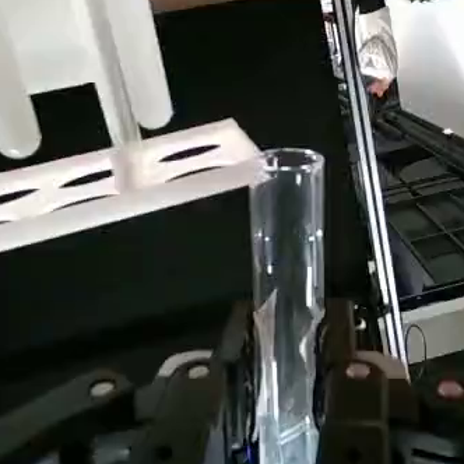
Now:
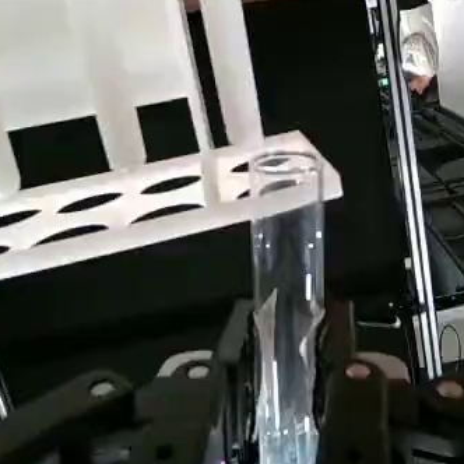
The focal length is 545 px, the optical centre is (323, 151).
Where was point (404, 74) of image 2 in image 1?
[362, 76]
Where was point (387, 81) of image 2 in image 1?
[346, 84]
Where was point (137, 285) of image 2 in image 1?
[94, 299]
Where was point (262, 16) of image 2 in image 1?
[216, 19]
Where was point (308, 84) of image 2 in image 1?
[265, 87]
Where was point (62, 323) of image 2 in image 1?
[14, 342]
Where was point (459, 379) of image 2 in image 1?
on the gripper
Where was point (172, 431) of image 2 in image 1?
on the gripper
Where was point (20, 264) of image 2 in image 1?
out of view
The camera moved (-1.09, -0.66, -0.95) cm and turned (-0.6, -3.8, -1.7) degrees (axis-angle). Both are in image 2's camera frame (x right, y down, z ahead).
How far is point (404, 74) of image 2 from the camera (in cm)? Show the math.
Same point in image 1: (362, 76)
Lens distortion: small
With the camera's turn undone = (362, 76) rotated by (0.6, 3.8, 1.7) degrees = (401, 71)
Shift in x = 401 - 404 = -3 px, too small to triangulate
Depth ~ 133.2 cm
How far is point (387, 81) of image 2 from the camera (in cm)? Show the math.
Same point in image 1: (346, 84)
Lens distortion: small
With the camera's turn undone = (346, 84) rotated by (0.6, 3.8, 1.7) degrees = (384, 79)
Shift in x = 384 - 387 = -3 px, too small to triangulate
Depth ~ 132.8 cm
